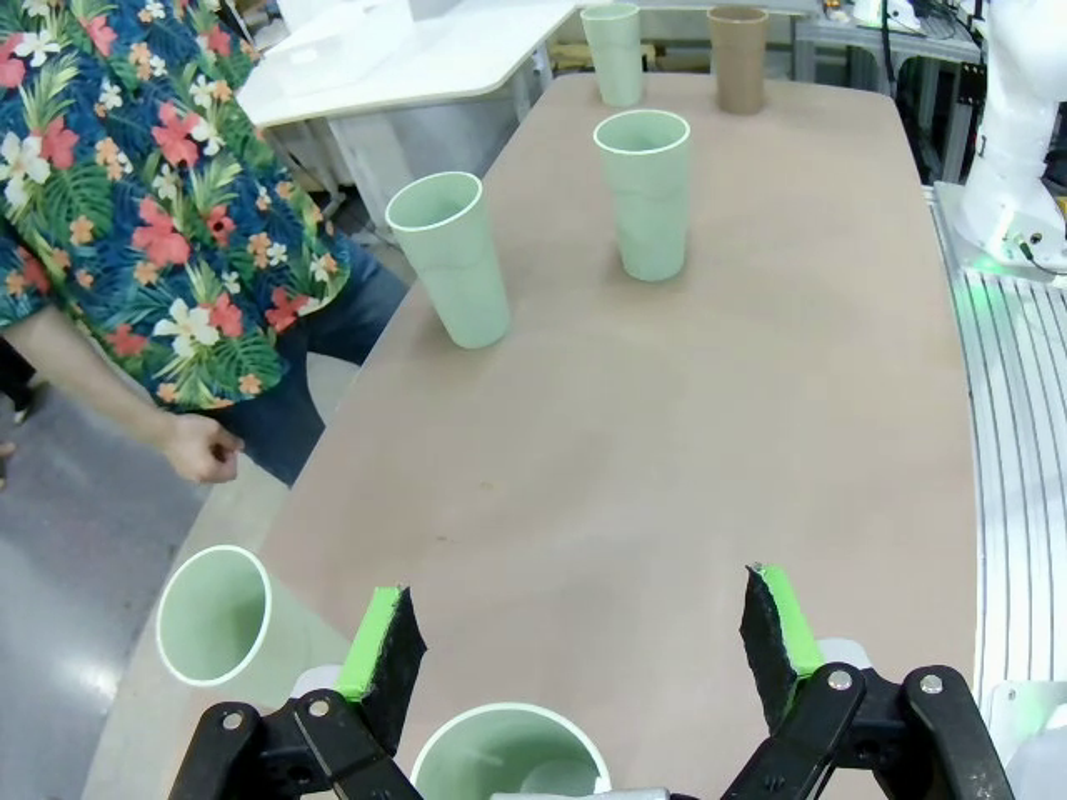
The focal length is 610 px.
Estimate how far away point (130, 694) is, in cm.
136.1
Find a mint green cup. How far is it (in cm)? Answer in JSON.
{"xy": [442, 237], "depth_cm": 48.4}
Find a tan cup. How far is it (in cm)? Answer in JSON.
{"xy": [739, 25], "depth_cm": 67.7}
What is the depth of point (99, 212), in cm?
48.8
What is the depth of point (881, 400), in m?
0.476
